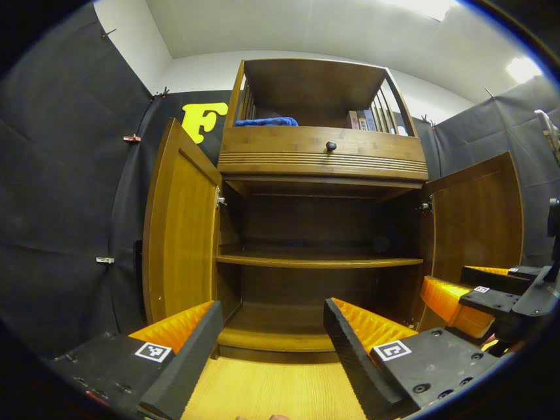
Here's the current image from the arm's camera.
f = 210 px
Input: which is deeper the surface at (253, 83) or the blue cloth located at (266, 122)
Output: the surface at (253, 83)
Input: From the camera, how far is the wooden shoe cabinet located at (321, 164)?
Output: 0.495 m
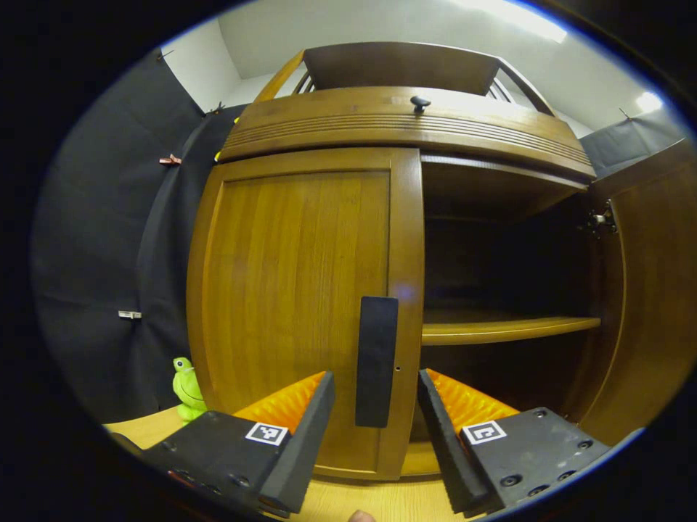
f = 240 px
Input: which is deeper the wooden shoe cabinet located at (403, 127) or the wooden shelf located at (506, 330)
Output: the wooden shoe cabinet
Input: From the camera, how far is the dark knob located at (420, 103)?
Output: 0.223 m
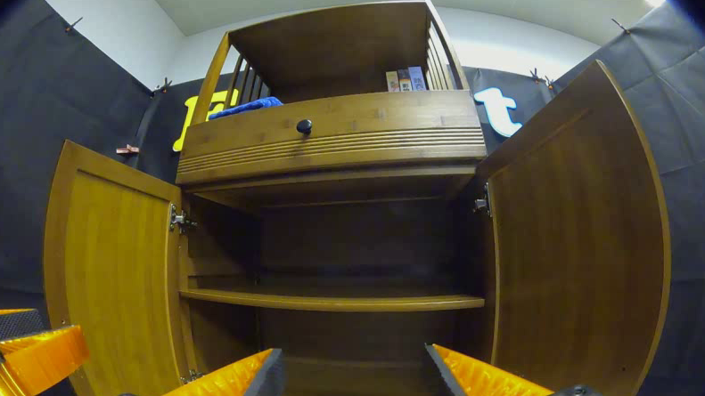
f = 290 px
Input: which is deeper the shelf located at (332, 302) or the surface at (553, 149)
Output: the shelf located at (332, 302)
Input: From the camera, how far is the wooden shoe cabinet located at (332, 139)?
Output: 0.453 m
